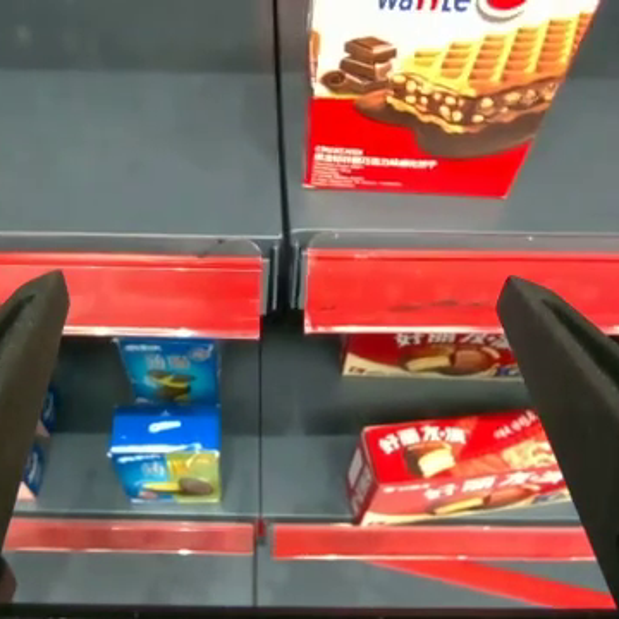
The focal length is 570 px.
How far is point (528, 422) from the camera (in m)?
0.529
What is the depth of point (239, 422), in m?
0.651
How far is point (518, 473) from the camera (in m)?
0.514
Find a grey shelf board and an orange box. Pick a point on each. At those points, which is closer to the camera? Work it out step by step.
Grey shelf board: at (26, 122), depth ≈ 30.9 cm
Orange box: at (439, 71), depth ≈ 23.1 cm
Comparison: 23.1 < 30.9
Closer to the camera: orange box
